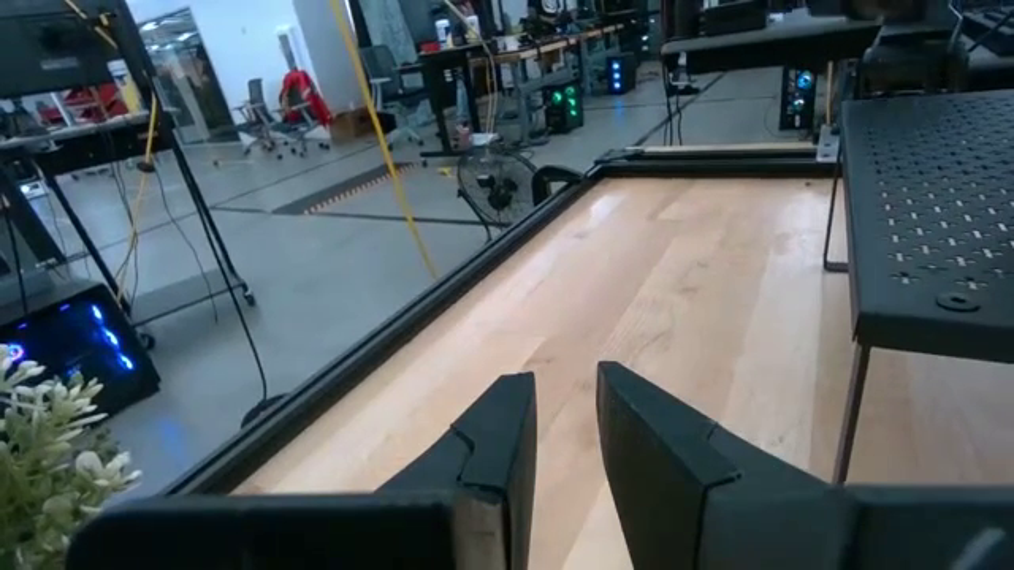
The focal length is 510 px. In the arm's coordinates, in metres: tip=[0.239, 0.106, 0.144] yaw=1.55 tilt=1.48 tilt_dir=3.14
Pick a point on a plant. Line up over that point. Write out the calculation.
Plant: pixel (65, 464)
Spot straight below the gripper: below the image
Error right in the image ≈ -0.145 m
Error up in the image ≈ 0.021 m
Image right, in the arm's axes = (cos(yaw), sin(yaw)) = (cos(1.55), sin(1.55)) = (0.021, 1.000)
Image up, in the arm's axes = (-sin(yaw), cos(yaw)) = (-1.000, 0.021)
Move = error right × image right + error up × image up = -0.145 × (0.021, 1.000) + 0.021 × (-1.000, 0.021) = (-0.024, -0.145) m
Goal = tip + move = (0.239, 0.106) + (-0.024, -0.145) = (0.215, -0.039) m
Distance to move = √((-0.024)² + (-0.145)²) = 0.147 m
Lined up before the move (within 0.02 m)? 0.147 ≥ 0.02, so no
